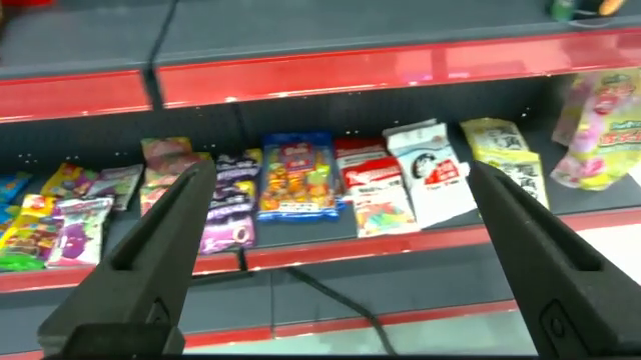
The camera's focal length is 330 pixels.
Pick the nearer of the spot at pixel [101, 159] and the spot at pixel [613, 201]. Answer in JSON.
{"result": "spot at pixel [613, 201]"}
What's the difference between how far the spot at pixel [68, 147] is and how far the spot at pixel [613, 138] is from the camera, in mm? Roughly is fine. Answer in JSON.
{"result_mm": 140}
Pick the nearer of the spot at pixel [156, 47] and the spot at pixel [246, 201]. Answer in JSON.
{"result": "spot at pixel [156, 47]"}
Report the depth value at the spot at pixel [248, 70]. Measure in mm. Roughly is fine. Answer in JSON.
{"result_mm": 325}
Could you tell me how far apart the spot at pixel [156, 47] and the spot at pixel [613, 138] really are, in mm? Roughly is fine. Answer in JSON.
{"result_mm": 801}
